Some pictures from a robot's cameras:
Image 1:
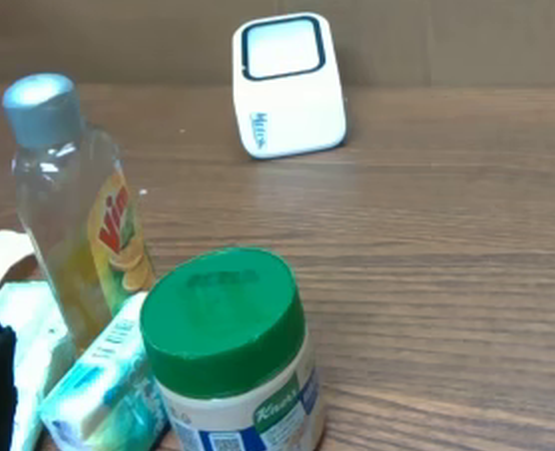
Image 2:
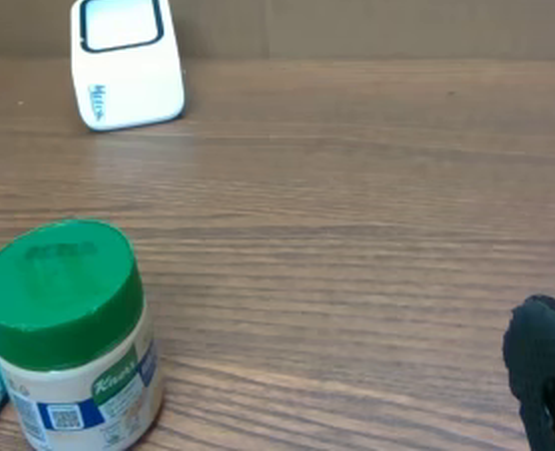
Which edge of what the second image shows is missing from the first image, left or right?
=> Right
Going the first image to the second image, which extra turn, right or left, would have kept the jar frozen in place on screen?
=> Left
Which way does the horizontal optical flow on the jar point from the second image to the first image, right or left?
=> Right
